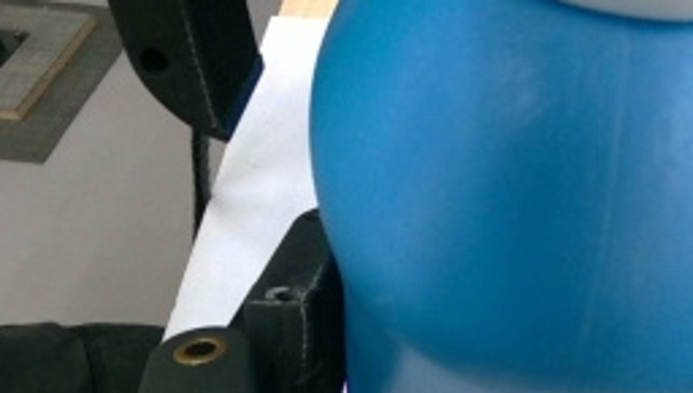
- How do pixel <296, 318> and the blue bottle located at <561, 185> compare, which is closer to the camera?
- The blue bottle located at <561, 185>.
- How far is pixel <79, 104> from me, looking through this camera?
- About 151.4 cm.
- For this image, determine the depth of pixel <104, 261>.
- About 120.1 cm.
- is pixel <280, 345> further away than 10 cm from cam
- No.
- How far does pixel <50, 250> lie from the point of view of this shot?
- About 122.0 cm.
